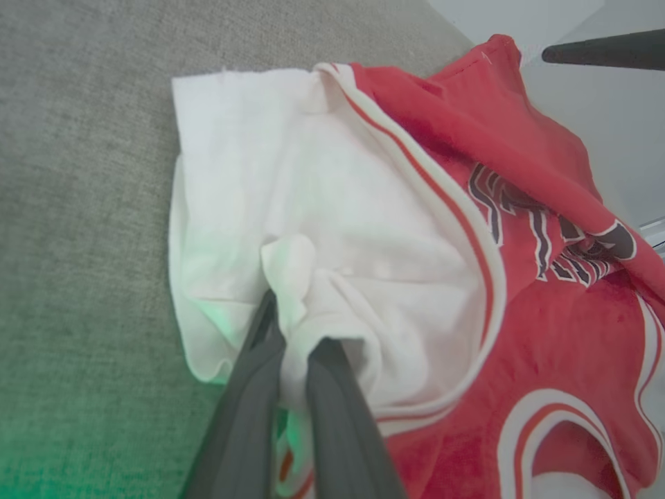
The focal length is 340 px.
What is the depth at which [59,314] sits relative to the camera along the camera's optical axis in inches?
2.50

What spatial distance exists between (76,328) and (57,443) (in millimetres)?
22

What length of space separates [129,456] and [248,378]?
30 mm

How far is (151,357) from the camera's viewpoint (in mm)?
71

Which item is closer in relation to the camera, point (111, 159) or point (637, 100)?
point (111, 159)

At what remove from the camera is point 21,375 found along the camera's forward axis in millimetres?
58

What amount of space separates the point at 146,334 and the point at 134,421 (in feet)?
0.058

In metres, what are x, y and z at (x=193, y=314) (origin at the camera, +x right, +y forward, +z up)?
(-0.032, 0.077, -0.015)

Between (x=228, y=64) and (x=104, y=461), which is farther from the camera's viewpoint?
(x=228, y=64)

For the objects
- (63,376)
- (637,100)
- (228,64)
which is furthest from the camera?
(637,100)

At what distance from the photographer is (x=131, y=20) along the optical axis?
0.291 feet

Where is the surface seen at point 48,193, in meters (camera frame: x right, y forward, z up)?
(-0.062, 0.067, 0.012)

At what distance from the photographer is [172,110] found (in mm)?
87

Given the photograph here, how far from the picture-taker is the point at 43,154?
0.068 meters

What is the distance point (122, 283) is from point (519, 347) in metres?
0.149

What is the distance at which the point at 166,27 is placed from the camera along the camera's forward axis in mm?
94

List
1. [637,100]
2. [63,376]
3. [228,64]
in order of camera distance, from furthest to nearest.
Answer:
[637,100] → [228,64] → [63,376]

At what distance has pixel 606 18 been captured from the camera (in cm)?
60.5

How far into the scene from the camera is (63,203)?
68mm

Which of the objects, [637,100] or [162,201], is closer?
[162,201]

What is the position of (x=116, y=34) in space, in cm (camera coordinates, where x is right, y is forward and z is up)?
(-5.9, 8.5, 6.0)

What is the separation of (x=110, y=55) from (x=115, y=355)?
0.077m

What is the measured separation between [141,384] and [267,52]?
0.362 ft
